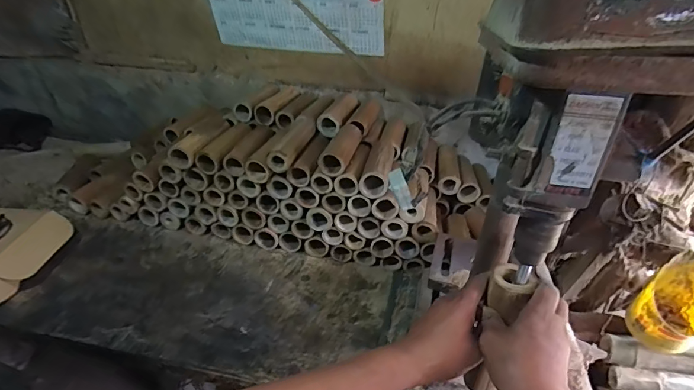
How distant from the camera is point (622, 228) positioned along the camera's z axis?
627 millimetres

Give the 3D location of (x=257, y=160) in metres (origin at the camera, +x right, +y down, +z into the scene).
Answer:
(-0.186, -0.070, 0.810)

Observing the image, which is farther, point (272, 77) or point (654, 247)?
point (272, 77)

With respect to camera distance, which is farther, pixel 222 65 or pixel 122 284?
pixel 222 65

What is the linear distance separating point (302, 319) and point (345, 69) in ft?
2.173

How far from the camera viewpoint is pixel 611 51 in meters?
0.253

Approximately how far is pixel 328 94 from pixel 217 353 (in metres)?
0.720

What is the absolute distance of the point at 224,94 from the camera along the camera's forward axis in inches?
47.01

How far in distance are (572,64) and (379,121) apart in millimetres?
816

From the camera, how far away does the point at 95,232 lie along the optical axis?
96.2 centimetres

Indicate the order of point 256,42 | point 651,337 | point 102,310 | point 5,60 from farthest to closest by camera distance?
point 5,60 > point 256,42 > point 102,310 > point 651,337

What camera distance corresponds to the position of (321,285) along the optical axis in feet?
2.739

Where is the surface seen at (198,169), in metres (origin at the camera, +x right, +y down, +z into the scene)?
(-0.330, -0.056, 0.868)

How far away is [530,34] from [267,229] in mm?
739

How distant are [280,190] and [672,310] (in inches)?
29.73

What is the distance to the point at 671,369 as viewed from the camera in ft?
2.369

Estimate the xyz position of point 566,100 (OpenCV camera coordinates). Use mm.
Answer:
(176, -76, 310)

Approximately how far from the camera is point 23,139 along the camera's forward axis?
134.6 cm

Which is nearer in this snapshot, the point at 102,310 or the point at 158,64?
the point at 102,310

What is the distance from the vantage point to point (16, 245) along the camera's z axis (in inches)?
31.71

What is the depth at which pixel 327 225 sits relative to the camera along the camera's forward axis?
2.812ft

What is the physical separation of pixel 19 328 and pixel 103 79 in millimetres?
834

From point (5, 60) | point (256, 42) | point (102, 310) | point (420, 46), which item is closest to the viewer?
point (102, 310)
